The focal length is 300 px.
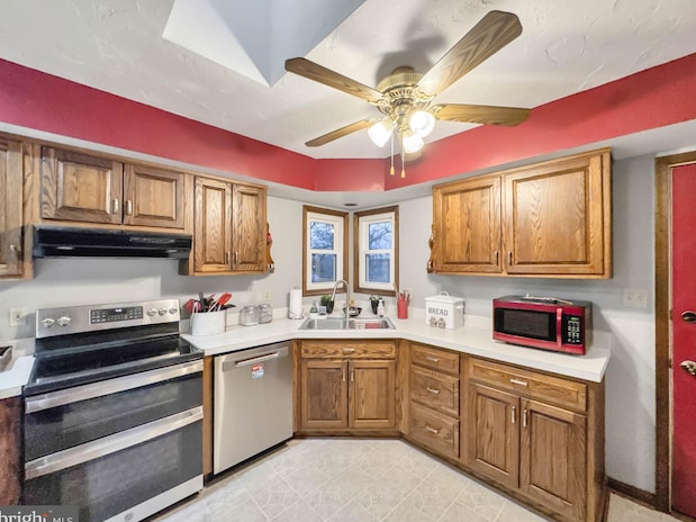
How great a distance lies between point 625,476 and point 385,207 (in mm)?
2790

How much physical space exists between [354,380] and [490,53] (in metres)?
2.25

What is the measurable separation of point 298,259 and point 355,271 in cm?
73

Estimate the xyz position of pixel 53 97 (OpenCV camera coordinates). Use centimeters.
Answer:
(-152, -85, 158)

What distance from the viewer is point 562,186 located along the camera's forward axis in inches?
73.6

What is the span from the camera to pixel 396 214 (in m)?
3.21

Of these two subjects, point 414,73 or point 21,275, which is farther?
point 21,275

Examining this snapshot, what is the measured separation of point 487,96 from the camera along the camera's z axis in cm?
172

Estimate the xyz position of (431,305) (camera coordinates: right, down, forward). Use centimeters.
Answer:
(73, 39, 262)

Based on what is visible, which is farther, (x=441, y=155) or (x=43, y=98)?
(x=441, y=155)

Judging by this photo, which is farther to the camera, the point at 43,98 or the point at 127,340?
the point at 127,340

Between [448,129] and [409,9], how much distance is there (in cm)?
117

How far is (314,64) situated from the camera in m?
1.07

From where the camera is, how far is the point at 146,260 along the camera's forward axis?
224 centimetres

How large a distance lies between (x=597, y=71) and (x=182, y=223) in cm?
261

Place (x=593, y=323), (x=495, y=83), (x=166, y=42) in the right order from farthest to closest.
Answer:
1. (x=593, y=323)
2. (x=495, y=83)
3. (x=166, y=42)

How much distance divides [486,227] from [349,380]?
161cm

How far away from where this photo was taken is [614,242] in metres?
1.97

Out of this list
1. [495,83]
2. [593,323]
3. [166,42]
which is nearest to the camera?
[166,42]

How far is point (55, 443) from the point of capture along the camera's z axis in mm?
1452

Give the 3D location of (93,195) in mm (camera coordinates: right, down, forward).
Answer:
(-1530, -394, 1827)

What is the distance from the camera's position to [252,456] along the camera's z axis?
2177mm

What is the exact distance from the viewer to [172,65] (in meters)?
1.50
